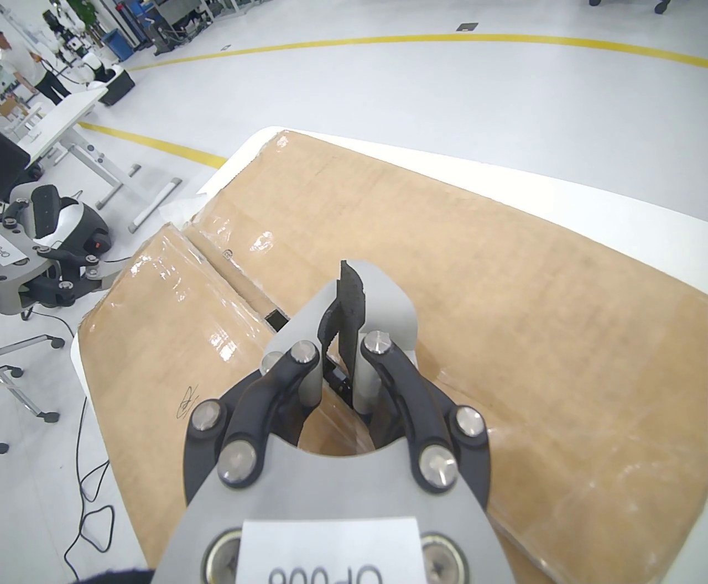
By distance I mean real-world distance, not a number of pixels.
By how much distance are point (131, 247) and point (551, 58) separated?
257.1 centimetres

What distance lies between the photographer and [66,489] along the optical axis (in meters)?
1.011

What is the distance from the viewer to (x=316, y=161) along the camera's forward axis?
0.196 meters

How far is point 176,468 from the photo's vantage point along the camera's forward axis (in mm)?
128

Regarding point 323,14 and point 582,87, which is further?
point 323,14

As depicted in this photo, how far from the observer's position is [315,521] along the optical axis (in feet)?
0.167

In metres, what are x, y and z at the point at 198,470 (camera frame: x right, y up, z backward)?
(-0.033, -0.043, -0.061)

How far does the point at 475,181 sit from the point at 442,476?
36.1 cm

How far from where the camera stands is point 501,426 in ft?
0.305

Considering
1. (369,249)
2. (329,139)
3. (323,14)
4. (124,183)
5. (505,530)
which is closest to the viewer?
(505,530)

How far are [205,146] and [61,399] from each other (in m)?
1.732

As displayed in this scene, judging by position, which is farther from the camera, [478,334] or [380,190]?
[380,190]

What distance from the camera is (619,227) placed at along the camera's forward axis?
0.824 feet

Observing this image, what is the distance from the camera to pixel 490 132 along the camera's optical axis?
3.787 ft

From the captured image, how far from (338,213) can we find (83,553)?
62.08 inches

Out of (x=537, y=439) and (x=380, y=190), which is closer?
(x=537, y=439)

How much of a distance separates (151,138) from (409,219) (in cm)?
300.7

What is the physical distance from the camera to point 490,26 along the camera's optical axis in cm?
152.2

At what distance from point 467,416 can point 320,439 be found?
0.071 metres

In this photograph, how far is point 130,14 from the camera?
353.3 centimetres

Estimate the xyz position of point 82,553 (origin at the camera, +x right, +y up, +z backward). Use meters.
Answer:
(-0.963, -1.000, -0.872)

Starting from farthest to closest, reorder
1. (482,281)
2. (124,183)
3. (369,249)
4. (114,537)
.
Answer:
(124,183) → (114,537) → (369,249) → (482,281)

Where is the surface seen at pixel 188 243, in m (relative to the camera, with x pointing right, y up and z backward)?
(-0.114, 0.033, -0.199)
